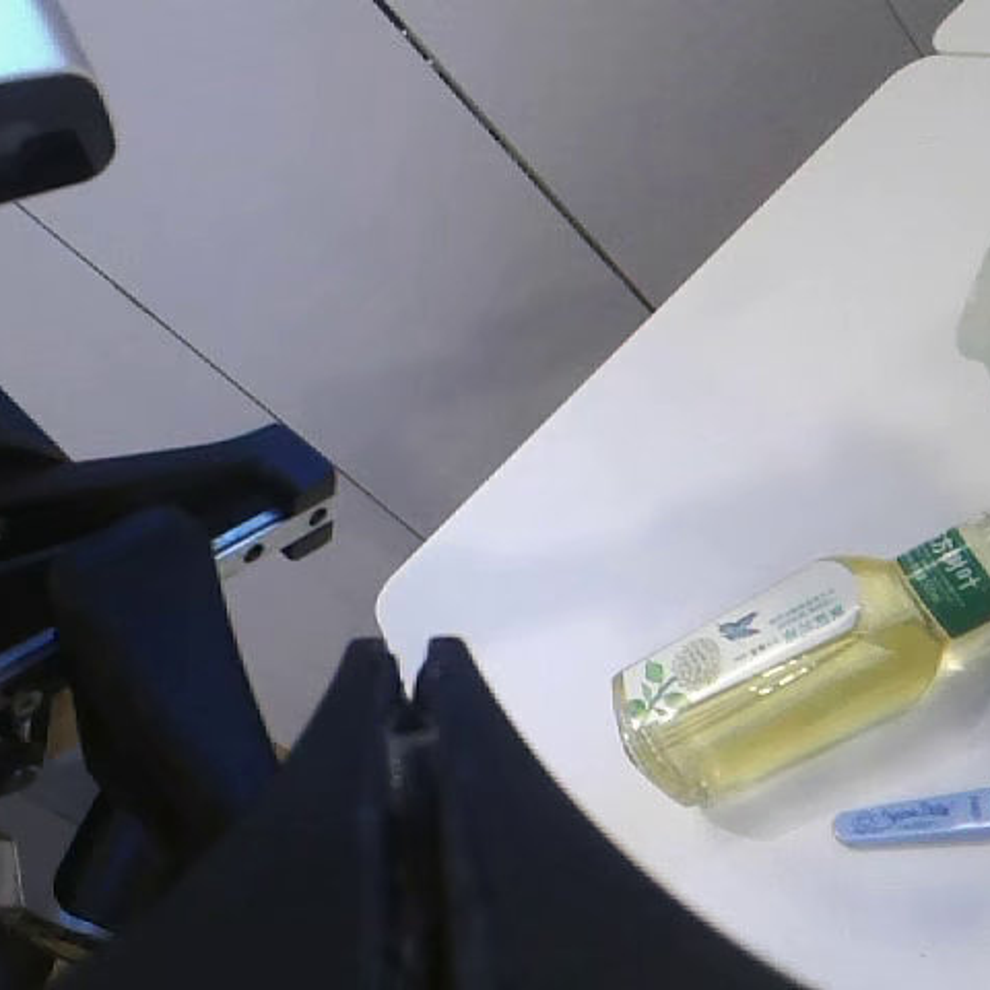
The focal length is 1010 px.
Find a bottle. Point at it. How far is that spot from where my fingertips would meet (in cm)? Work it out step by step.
Where the fingertips would meet: at (401, 669), depth ≈ 12.1 cm
Bottle: at (832, 638), depth ≈ 45.4 cm
Ahead = object depth − fingertip depth = 45.4 − 12.1 = 33.3 cm
Right of the fingertips ≈ 18.9 cm
Down from the fingertips ≈ 5.6 cm
Total distance = √(ahead² + right² + down²) = √(33.3² + 18.9² + 5.6²) = 38.7 cm
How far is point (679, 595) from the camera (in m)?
0.620
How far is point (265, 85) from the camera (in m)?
1.178
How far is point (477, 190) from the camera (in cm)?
128.1
